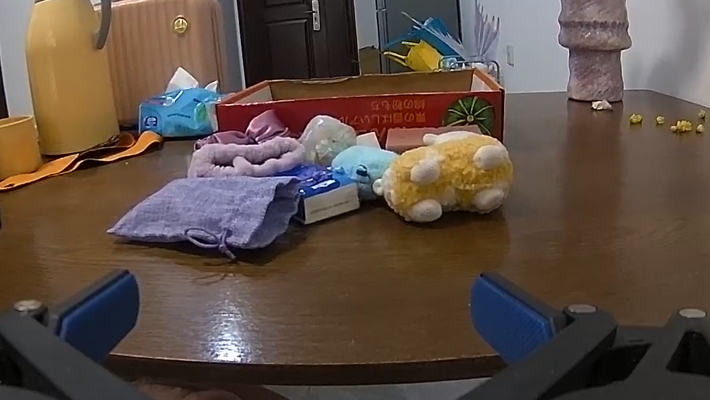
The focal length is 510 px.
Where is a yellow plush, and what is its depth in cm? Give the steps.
Position in the image: (463, 172)
Opposite edges: (374, 186), (512, 166)
Size in the image = √((512 − 374)² + (186 − 166)²) = 139 px
Physical size ≈ 10.8 cm
Distance from the camera = focal length × physical size / size in the image = 510 × 10.8 / 139 = 39.6 cm
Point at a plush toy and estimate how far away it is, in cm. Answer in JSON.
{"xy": [364, 163], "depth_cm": 42.4}
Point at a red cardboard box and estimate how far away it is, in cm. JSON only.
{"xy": [380, 104], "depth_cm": 54.9}
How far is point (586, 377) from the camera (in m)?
0.07
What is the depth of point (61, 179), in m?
0.60
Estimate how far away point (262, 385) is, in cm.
23.1
